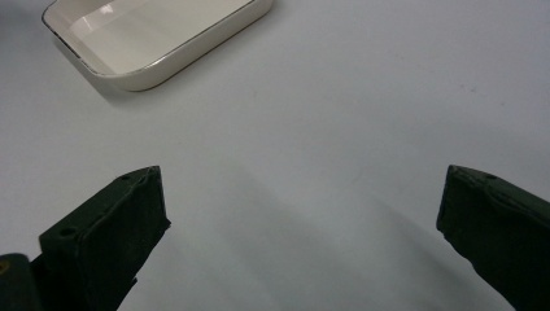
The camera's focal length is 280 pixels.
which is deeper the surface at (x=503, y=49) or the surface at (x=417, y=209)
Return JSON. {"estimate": "surface at (x=503, y=49)"}
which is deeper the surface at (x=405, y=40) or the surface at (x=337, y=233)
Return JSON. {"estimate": "surface at (x=405, y=40)"}
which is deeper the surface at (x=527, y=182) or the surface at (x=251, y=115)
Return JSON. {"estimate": "surface at (x=251, y=115)"}
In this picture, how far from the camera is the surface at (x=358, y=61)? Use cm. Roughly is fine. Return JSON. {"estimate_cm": 17}
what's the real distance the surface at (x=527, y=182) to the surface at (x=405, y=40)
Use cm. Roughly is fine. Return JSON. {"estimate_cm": 11}
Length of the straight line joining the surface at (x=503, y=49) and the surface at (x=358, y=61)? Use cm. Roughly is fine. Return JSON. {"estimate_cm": 8}
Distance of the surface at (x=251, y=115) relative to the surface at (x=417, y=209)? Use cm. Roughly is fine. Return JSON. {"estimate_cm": 9}
